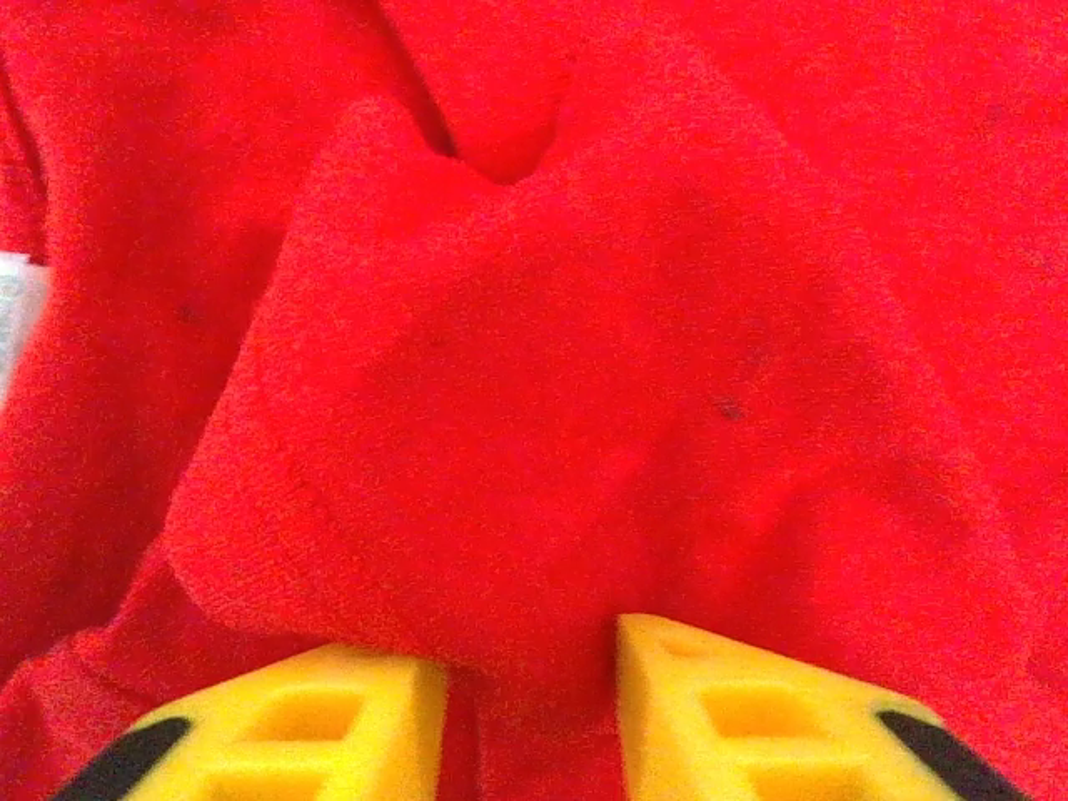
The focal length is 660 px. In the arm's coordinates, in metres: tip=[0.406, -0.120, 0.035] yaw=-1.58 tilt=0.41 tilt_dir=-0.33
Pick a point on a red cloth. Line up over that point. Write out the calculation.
Red cloth: pixel (479, 329)
Spot straight below the gripper: (530, 650)
Gap right in the image: about -0.008 m
Gap up in the image: about 0.044 m
Image right, in the arm's axes = (cos(yaw), sin(yaw)) = (cos(-1.58), sin(-1.58)) = (-0.009, -1.000)
Image up, in the arm's axes = (-sin(yaw), cos(yaw)) = (1.000, -0.009)
Move = gap right * image right + gap up * image up = -0.008 * (-0.009, -1.000) + 0.044 * (1.000, -0.009) = (0.044, 0.008) m
Goal = tip + move = (0.406, -0.120) + (0.044, 0.008) = (0.450, -0.112) m
Distance to move = sqrt(0.044^2 + 0.008^2) = 0.045 m
Already lined up (within 0.02 m)? 0.045 >= 0.02, so no
